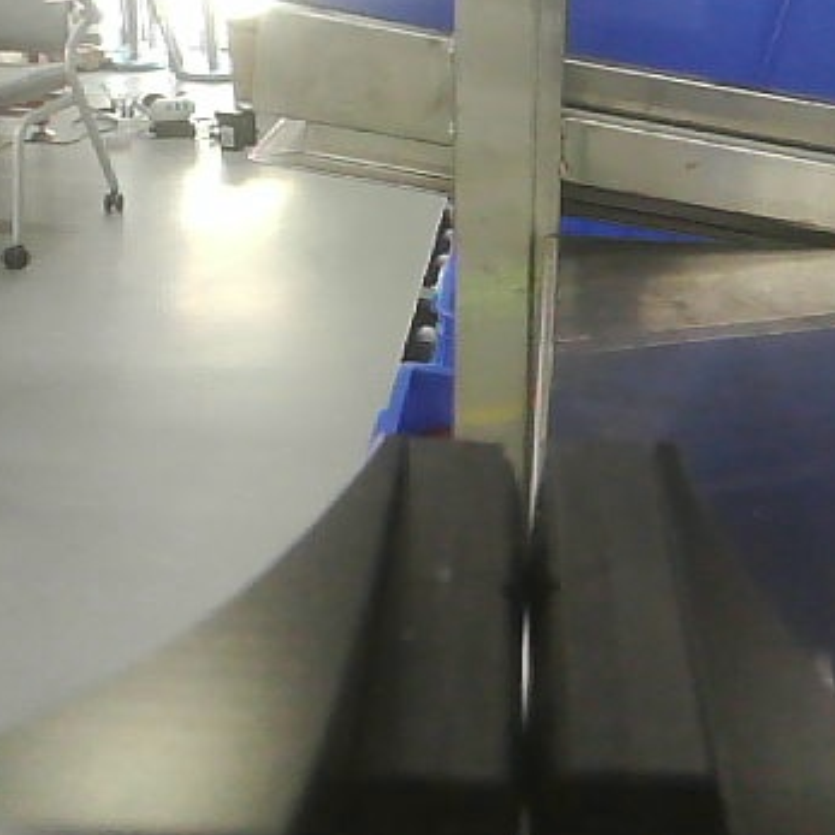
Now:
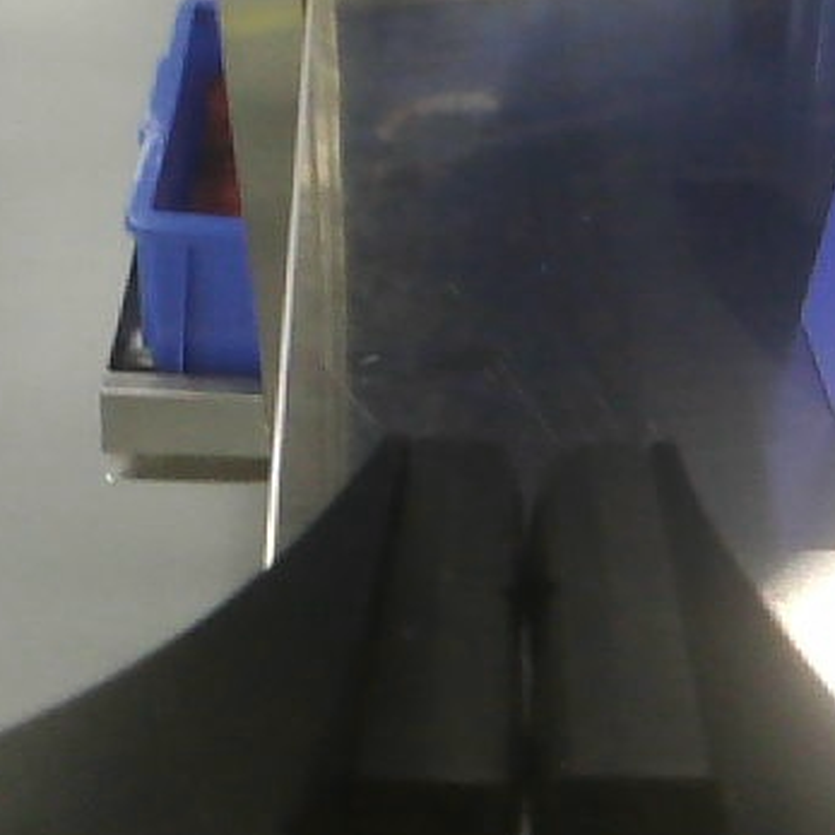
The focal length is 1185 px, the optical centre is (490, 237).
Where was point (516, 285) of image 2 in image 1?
[731, 522]
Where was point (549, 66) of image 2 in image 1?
[752, 368]
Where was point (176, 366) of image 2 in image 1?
hidden
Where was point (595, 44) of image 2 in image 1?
[792, 355]
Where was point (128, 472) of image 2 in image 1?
hidden
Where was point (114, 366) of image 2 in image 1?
hidden
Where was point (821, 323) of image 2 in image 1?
out of view
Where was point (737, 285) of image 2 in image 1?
out of view
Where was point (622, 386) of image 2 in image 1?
[833, 604]
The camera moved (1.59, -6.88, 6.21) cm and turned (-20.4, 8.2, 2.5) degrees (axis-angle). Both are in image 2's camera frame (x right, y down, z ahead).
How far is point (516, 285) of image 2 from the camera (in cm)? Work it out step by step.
In image 1: (731, 522)
Lens distortion: small
Without the rotation = (731, 522) rotated by (20.4, -8.2, -2.5) degrees = (556, 86)
Parallax in y = 86 - 285 = -199 px
Pixels from centre = 86 - 237 = -151 px
Depth = (focal length * move down - pixels from centre * move ahead) / parallax = (1185 * (-6.88) - (-151) * 6.21) / (-199) = (-8152.8 - (-937.71)) / (-199) = -7215.09 / (-199) = 36.3 cm
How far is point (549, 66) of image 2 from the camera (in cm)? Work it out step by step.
In image 1: (752, 368)
Lens distortion: small
Without the rotation = (752, 368) rotated by (20.4, -8.2, -2.5) degrees = (577, -67)
Parallax in y = -67 - 66 = -133 px
Pixels from centre = -67 - 237 = -304 px
Depth = (focal length * move down - pixels from centre * move ahead) / parallax = (1185 * (-6.88) - (-304) * 6.21) / (-133) = (-8152.8 - (-1887.84)) / (-133) = -6264.96 / (-133) = 47.1 cm
